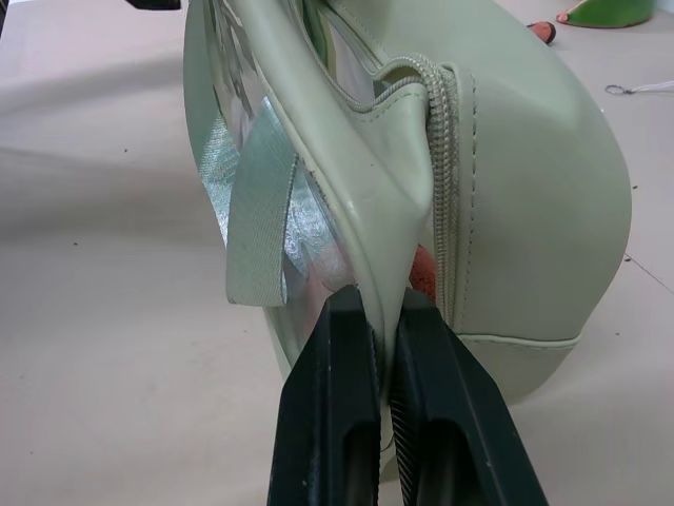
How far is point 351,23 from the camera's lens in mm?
125

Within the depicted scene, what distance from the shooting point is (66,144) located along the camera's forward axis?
33.9 centimetres

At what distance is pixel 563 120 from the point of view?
3.53 inches

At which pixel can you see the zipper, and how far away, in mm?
(448, 191), 89 mm

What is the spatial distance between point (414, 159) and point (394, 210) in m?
0.01

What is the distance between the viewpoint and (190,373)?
0.20 meters

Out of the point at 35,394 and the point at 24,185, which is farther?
the point at 24,185

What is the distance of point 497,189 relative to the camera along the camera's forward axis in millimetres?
92

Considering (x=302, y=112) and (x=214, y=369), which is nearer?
(x=302, y=112)

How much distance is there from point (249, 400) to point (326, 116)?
0.15 m

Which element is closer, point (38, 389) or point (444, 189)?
point (444, 189)

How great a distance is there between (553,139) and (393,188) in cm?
4.1

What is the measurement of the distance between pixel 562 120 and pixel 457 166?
2.6 cm

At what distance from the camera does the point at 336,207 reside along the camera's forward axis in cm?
7.4

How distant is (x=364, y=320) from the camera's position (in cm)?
7.3

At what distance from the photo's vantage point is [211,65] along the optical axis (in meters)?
0.19

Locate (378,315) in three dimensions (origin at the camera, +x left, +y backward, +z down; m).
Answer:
(-0.008, -0.074, 0.011)

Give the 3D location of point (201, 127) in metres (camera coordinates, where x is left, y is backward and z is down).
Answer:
(0.065, -0.208, -0.063)
